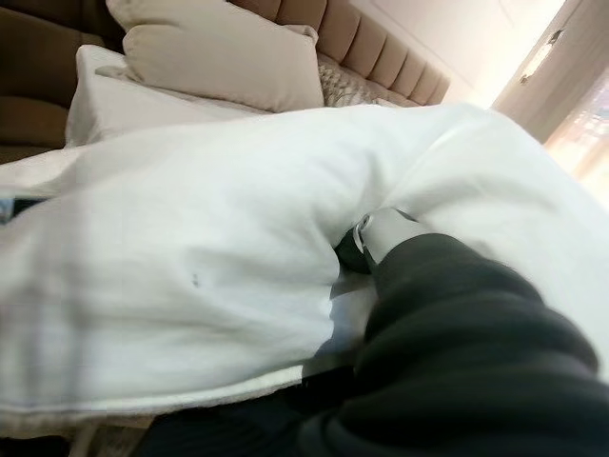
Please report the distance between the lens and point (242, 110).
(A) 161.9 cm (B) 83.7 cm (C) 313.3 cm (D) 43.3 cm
B
